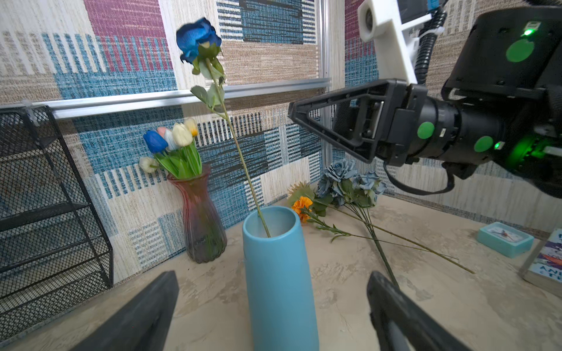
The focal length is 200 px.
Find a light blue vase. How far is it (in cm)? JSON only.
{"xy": [280, 273], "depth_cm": 21.5}
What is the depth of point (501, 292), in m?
0.345
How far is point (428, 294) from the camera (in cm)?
35.6
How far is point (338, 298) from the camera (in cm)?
36.9
